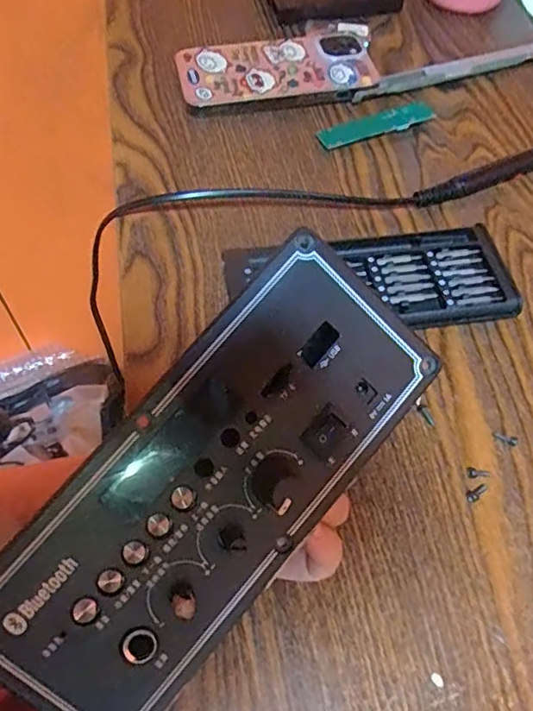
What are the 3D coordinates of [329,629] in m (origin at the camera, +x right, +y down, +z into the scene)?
(0.026, 0.111, 0.225)

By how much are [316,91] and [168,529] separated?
0.331 meters

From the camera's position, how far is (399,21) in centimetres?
45.1

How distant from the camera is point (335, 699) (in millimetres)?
212

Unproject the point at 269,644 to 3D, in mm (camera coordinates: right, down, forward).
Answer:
(1, 115, 221)

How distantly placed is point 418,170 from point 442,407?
175mm

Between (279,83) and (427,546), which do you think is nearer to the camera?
(427,546)

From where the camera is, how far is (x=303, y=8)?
1.448ft

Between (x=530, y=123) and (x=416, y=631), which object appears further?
(x=530, y=123)

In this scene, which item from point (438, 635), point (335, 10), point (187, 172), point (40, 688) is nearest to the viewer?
point (40, 688)

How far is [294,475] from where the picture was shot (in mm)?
169

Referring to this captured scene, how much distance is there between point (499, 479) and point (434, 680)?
92mm

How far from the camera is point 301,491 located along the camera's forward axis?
16.9cm

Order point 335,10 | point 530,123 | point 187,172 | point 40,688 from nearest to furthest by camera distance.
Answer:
point 40,688
point 187,172
point 530,123
point 335,10

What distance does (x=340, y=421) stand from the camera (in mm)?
172

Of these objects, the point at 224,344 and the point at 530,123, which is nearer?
the point at 224,344

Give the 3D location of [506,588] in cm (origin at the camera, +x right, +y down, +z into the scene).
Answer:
(10.2, 9.9, 23.5)

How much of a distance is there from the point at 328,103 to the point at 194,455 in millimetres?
315

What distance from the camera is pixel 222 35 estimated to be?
432mm

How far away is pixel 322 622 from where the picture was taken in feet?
0.742

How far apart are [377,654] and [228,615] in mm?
89

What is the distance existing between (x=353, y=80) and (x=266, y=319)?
0.295 m

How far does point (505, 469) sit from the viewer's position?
262 millimetres
